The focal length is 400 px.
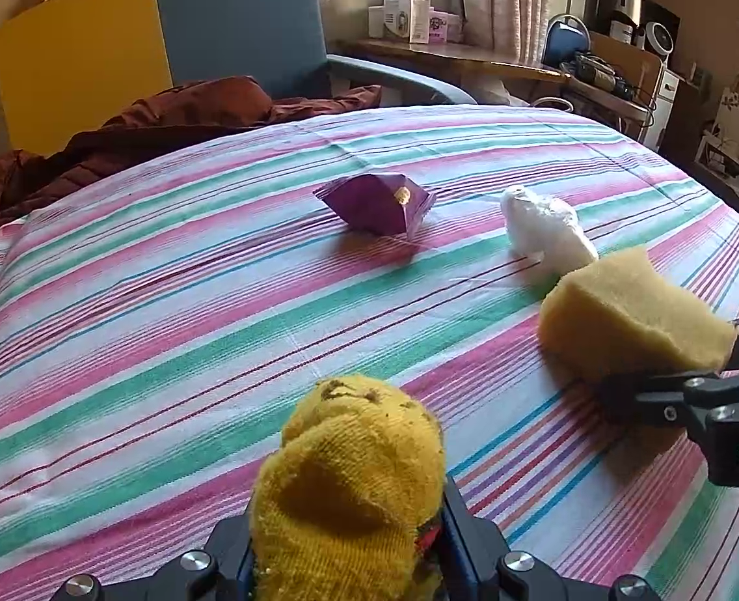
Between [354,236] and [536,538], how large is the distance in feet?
0.596

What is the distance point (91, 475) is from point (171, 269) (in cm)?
12.4

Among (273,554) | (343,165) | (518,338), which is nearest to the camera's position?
(273,554)

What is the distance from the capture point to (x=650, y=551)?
97 millimetres

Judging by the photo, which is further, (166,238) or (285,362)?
(166,238)

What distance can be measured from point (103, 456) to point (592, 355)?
0.196 metres

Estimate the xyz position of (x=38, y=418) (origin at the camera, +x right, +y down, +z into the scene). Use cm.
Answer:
(-14.7, 4.4, 12.8)

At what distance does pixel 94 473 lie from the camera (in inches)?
4.44

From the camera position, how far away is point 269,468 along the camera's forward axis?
0.078 meters

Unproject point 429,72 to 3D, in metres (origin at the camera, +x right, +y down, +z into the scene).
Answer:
(0.146, -0.565, 0.861)

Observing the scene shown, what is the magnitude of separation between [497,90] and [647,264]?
102.3 centimetres

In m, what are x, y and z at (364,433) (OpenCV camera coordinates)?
(-0.001, 0.027, 0.079)

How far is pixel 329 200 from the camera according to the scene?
0.225 m

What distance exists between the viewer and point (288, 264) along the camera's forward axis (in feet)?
0.688

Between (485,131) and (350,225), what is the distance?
27.2 cm

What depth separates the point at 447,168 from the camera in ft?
1.054

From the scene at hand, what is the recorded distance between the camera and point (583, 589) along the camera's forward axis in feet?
0.198

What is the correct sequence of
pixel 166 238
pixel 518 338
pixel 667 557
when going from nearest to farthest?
1. pixel 667 557
2. pixel 518 338
3. pixel 166 238

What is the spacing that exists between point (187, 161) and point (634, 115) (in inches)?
67.57

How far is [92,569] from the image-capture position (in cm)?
8.5

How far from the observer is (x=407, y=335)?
17.3 cm

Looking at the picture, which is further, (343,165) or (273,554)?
(343,165)

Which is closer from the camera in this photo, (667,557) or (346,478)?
(346,478)
